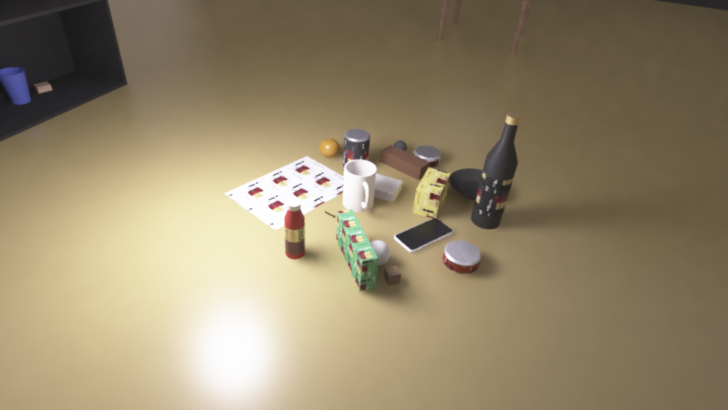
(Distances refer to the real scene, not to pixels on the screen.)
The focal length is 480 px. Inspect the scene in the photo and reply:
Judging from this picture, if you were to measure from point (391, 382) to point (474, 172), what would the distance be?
0.752 meters

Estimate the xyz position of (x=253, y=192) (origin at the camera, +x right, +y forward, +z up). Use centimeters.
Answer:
(-30.0, 128.9, 3.4)

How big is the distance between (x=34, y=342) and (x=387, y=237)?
2.436 feet

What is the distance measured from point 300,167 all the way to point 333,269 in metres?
0.436

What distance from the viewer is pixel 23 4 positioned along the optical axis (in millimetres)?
1470

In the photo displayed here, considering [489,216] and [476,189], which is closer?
[489,216]

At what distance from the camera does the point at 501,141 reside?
3.644 ft

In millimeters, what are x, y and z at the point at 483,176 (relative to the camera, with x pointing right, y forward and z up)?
(292, 1164, 68)

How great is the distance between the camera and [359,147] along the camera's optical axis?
134.9 centimetres

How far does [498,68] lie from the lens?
221.2 centimetres

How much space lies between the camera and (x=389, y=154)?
142.3 cm

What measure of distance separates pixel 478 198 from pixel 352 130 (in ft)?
1.381

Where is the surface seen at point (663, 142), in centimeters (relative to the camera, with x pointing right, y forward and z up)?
(106.7, 170.0, 22.1)

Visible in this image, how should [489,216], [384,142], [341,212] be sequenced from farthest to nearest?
[384,142], [489,216], [341,212]

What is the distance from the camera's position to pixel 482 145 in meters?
1.594

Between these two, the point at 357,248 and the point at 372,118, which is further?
the point at 372,118

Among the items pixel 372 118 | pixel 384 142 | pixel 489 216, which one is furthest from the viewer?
pixel 372 118

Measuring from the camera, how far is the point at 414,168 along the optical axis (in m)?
1.384

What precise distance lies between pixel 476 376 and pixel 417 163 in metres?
0.676

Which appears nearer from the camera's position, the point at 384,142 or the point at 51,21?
the point at 384,142

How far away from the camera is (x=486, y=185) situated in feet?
3.817

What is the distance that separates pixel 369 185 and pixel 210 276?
0.439 m

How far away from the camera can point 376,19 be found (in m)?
2.757
